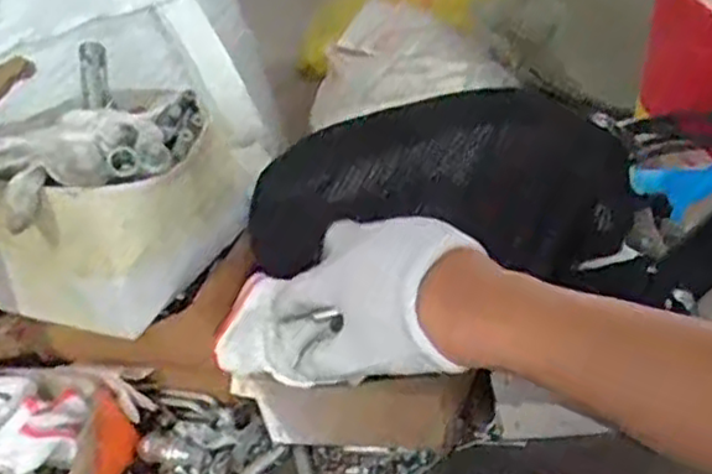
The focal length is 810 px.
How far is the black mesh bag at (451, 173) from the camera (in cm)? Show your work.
Endpoints: (253, 190), (635, 195)
Real span ≈ 24.8 cm
Apparent span = √((635 - 253)² + (195 - 190)²) = 382 px
Distance from the camera = focal length × real span / apparent span = 810 × 24.8 / 382 = 52.6 cm
